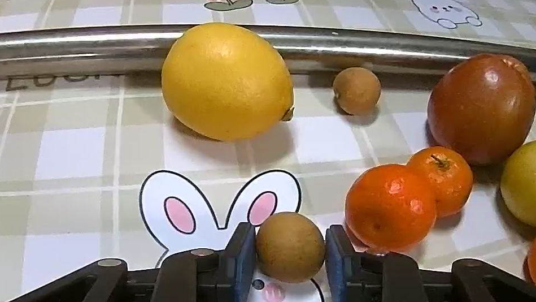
Seen from the camera, is the motion left or right when the hand shifts sideways from where the small brown fruit seen at [357, 86] is to where the yellow lemon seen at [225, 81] is?
[A] right
[B] left
Answer:
B
Suppose a pointer is wrongly resting on the small brown fruit seen at [357, 86] instead of the yellow lemon. To fix it, should it slide left or right in the picture?
[A] left
[B] right
Answer:
A
On a crowded shelf, which would be harder to squeeze into a gap, the small brown fruit seen at [357, 86] or the yellow lemon?
[A] the yellow lemon
[B] the small brown fruit
Answer:
A
